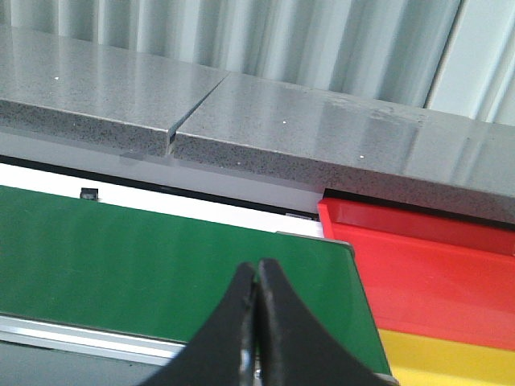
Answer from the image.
The red tray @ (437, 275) is located 17 in from the end effector's fingertips.
